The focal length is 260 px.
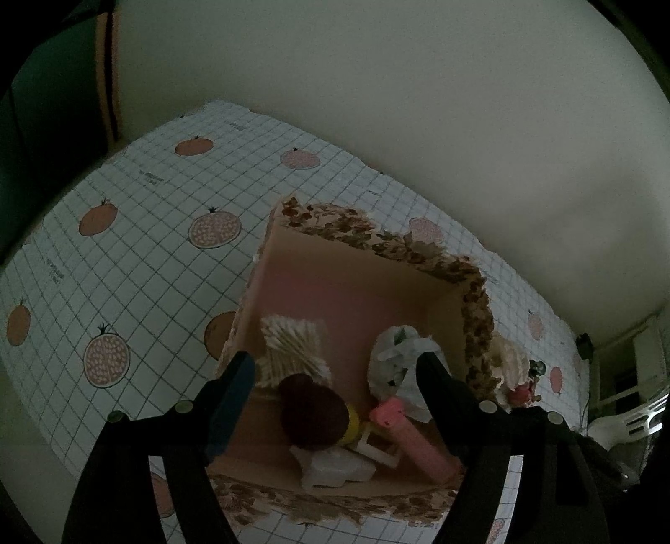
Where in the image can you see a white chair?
(628,423)

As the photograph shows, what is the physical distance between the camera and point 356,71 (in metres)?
0.356

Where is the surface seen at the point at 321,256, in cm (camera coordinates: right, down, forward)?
(-1.2, -3.3, 25.8)

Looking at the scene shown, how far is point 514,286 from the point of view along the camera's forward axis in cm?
44.2

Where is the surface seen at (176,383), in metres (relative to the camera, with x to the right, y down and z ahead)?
(-0.153, 0.092, 0.203)

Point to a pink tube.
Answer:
(415, 440)

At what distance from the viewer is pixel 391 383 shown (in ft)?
0.728

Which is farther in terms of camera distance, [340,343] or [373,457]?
[340,343]

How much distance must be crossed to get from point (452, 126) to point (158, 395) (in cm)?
59.1

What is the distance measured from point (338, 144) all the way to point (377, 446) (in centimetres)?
54.6

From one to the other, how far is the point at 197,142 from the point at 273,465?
0.495 meters

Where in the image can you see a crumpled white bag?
(398,347)

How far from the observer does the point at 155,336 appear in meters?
0.214

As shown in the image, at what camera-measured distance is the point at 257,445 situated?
197 mm

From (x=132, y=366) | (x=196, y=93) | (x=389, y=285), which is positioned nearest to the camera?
(x=132, y=366)

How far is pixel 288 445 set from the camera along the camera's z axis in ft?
0.670

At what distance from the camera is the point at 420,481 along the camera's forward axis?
0.589 feet

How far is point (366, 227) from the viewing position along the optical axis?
0.728 feet

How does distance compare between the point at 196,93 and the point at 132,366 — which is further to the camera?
the point at 196,93

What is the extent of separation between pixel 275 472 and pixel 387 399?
0.123 metres
